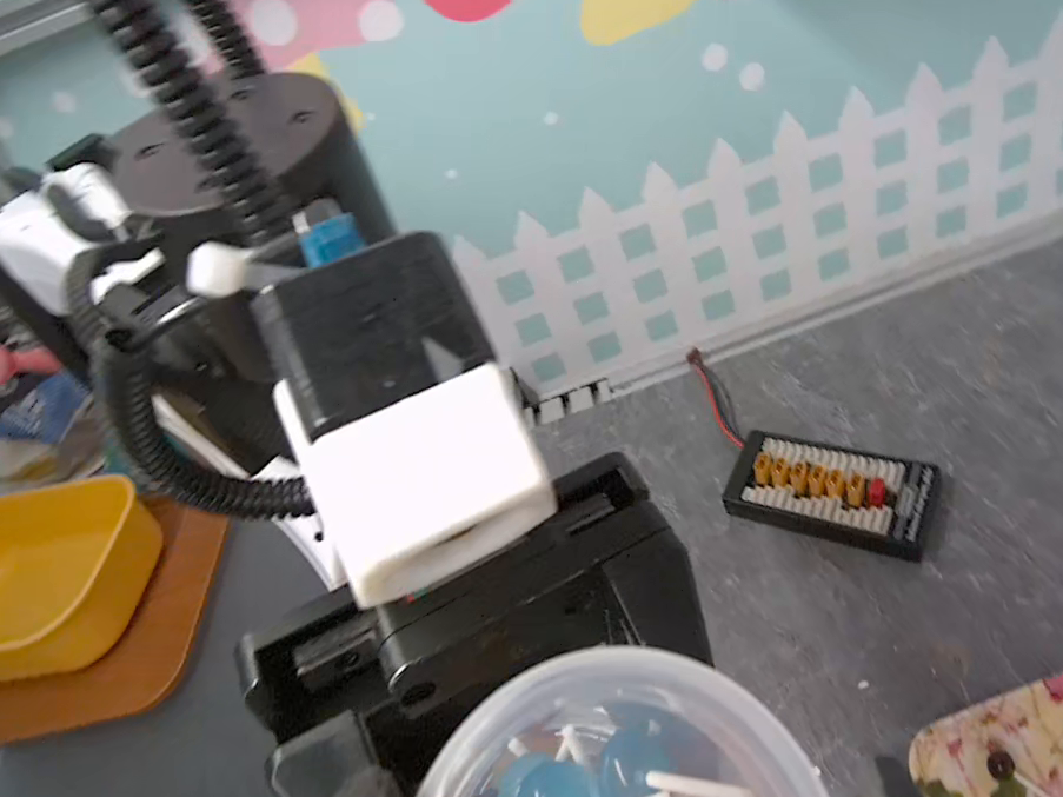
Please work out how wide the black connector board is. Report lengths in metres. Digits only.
0.062
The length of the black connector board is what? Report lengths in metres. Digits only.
0.132
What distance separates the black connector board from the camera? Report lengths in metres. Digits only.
0.518
